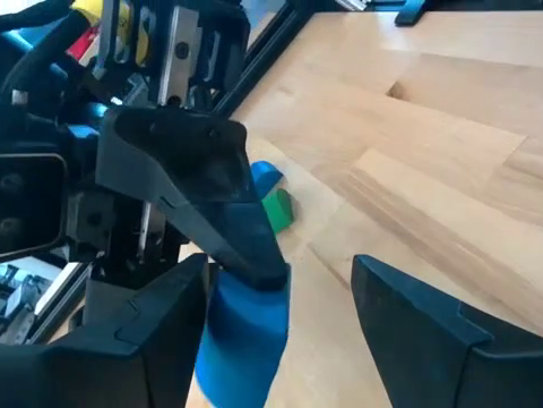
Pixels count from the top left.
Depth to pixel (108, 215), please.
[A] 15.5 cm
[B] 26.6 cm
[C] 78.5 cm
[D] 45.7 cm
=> A
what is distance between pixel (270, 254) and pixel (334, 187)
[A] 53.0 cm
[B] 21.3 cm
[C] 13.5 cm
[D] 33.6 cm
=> B
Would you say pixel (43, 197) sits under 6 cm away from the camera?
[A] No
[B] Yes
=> A
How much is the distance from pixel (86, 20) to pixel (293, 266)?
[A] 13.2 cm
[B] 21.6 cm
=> B
